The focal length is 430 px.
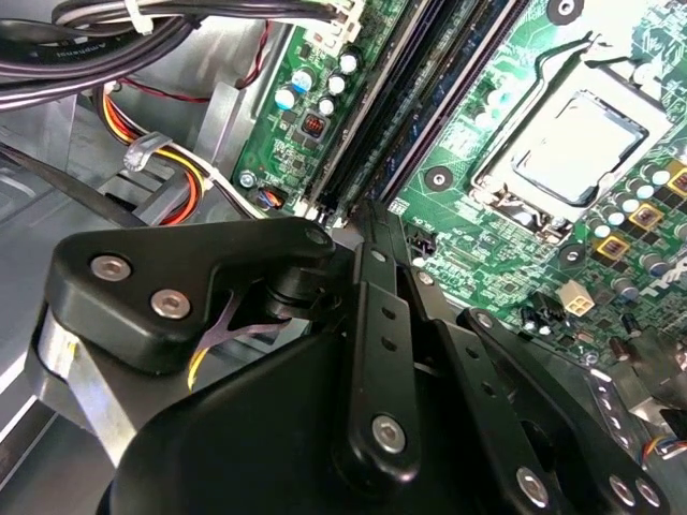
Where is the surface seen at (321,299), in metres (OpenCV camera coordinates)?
(-0.006, 0.012, 0.116)

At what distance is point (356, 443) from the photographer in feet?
0.199

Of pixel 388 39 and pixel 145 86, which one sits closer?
pixel 388 39

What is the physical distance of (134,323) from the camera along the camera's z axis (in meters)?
0.068

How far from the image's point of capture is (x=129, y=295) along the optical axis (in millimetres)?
71

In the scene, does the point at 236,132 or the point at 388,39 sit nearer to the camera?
the point at 388,39

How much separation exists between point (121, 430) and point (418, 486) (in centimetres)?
4.7

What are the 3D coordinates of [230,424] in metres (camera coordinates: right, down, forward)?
(-0.016, 0.025, 0.062)

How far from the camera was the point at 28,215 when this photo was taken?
0.129m

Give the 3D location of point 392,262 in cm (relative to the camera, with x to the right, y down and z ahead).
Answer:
(1.6, 0.3, 13.2)

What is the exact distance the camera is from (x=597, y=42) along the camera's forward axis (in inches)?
5.85

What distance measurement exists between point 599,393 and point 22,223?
0.275 m

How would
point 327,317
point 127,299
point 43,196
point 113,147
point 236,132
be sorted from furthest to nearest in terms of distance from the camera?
point 236,132 → point 113,147 → point 43,196 → point 327,317 → point 127,299

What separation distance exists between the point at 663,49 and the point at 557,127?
0.041 metres

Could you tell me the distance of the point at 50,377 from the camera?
3.14 inches

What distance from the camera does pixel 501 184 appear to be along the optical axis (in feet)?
0.590

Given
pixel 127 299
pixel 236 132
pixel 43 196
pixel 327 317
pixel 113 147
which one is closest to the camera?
pixel 127 299

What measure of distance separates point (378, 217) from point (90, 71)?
0.100 metres

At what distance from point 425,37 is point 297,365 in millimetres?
128

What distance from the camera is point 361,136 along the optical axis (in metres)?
0.170

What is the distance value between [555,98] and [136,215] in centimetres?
15.8

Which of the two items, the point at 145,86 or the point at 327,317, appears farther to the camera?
the point at 145,86

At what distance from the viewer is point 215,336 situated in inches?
3.88
